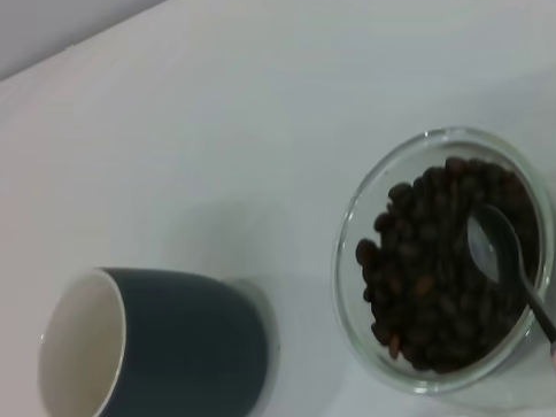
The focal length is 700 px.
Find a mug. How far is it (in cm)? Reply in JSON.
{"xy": [154, 355], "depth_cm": 32.7}
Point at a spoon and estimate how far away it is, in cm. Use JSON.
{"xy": [496, 254], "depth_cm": 21.3}
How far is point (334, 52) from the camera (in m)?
0.400
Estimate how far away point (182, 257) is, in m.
0.456
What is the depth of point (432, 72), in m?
0.351
